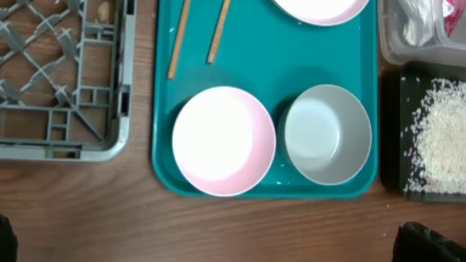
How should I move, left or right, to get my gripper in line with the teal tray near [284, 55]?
Right.
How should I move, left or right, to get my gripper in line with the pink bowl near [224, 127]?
Right.
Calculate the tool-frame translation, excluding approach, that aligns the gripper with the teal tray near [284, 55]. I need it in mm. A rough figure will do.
Right: 102mm, down: 107mm.
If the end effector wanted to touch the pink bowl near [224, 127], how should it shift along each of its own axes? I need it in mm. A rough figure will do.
Right: 21mm, down: 163mm, forward: 330mm.
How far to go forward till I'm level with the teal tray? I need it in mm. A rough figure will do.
Around 421mm.
